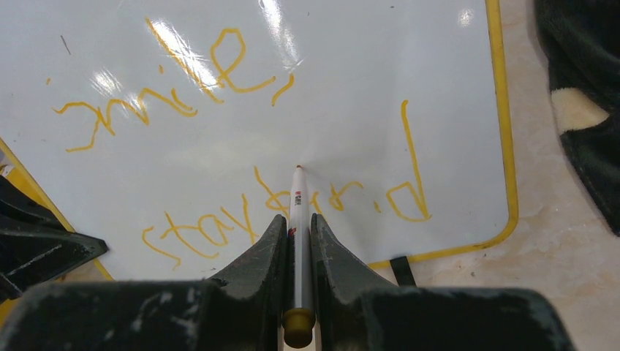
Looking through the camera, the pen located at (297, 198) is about 16 cm away.
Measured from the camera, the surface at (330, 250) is 10 cm away.
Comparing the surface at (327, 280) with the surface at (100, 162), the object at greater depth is the surface at (100, 162).
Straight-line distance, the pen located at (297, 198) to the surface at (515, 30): 32 cm.
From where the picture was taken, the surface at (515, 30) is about 32 cm away.
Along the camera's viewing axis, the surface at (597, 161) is 24 cm out.
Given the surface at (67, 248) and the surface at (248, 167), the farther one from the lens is the surface at (67, 248).
